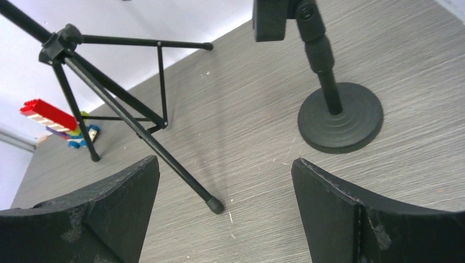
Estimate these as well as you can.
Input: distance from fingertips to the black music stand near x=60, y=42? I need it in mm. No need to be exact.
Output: 306 millimeters in a straight line.
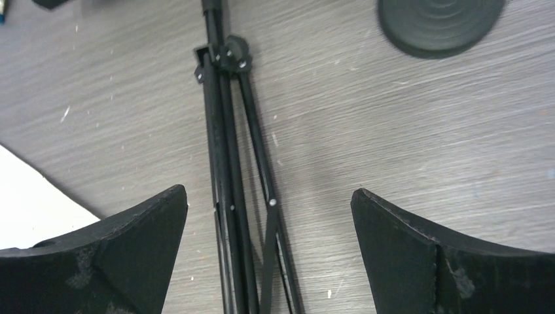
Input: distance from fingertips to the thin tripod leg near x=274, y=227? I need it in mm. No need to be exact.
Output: 141 millimeters in a straight line.
